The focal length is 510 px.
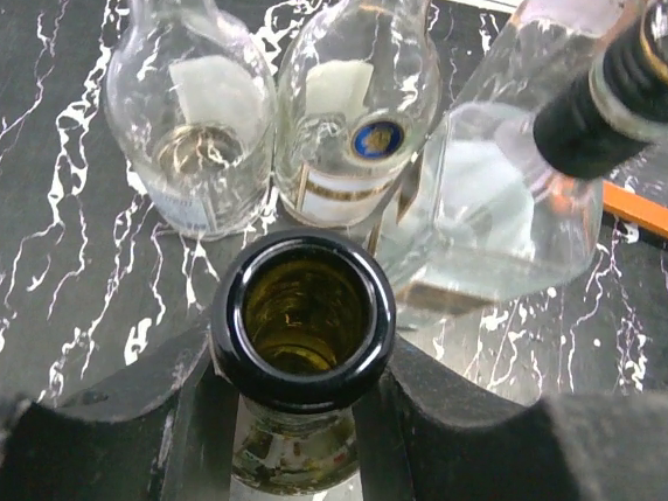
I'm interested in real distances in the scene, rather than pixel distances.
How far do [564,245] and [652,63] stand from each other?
0.262 feet

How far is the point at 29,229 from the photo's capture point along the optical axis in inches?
13.90

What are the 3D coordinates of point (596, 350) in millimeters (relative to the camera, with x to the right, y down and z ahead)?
(196, 75, 390)

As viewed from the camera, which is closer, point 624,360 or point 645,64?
point 645,64

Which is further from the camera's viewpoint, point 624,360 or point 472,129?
point 624,360

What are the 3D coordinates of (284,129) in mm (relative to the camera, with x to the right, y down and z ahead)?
(-28, -68, 280)

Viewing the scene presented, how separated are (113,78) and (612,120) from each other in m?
0.204

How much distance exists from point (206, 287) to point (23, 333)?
0.128 m

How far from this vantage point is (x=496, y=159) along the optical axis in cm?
17.9

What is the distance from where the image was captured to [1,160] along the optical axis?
1.191 ft

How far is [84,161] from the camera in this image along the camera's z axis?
1.221ft

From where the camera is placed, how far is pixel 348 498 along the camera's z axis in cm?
33.7

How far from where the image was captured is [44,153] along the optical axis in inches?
14.55

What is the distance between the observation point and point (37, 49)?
39.1cm

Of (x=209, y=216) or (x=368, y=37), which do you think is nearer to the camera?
(x=368, y=37)

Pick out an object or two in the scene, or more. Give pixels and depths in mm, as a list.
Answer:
- upright dark bottle (301, 322): 130 mm

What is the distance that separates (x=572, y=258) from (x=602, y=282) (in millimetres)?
249

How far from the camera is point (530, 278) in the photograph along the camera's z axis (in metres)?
0.210
